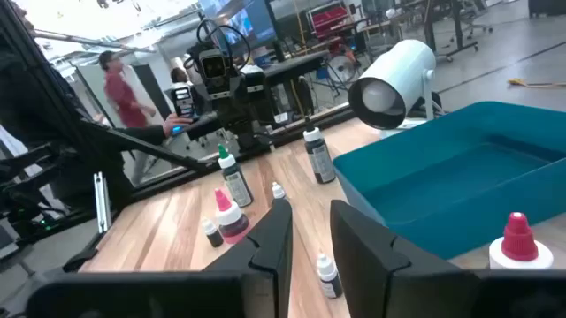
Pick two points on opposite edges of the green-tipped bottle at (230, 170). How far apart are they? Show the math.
True span ~ 11.7 cm
Opposite edges: (219, 145), (246, 205)
Span in pixels = sqrt((246 - 219)**2 + (205 - 145)**2) = 66 px
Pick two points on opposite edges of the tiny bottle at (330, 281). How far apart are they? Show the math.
True span ~ 4.5 cm
Opposite edges: (322, 254), (335, 297)
Span in pixels = sqrt((335 - 322)**2 + (297 - 254)**2) = 45 px
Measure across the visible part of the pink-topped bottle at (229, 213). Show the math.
True span ~ 2.7 cm
Opposite edges: (217, 220), (239, 208)
Span in pixels = sqrt((239 - 217)**2 + (220 - 208)**2) = 25 px
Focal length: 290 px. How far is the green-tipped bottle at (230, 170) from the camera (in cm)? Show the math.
Distance = focal length * true span / span in pixels = 290 * 11.7 / 66 = 51.4 cm
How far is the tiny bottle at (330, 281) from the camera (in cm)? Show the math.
Distance = focal length * true span / span in pixels = 290 * 4.5 / 45 = 29.0 cm
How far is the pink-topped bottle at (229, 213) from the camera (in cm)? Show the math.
Distance = focal length * true span / span in pixels = 290 * 2.7 / 25 = 31.3 cm
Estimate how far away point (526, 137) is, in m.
0.377
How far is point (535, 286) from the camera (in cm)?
3.5
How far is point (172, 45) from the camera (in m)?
4.392
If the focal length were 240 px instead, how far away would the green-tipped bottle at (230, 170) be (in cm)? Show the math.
Distance = focal length * true span / span in pixels = 240 * 11.7 / 66 = 42.5 cm
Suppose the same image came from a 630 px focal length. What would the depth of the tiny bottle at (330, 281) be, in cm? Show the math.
Distance = focal length * true span / span in pixels = 630 * 4.5 / 45 = 63.0 cm
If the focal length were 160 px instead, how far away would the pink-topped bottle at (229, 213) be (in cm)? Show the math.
Distance = focal length * true span / span in pixels = 160 * 2.7 / 25 = 17.3 cm
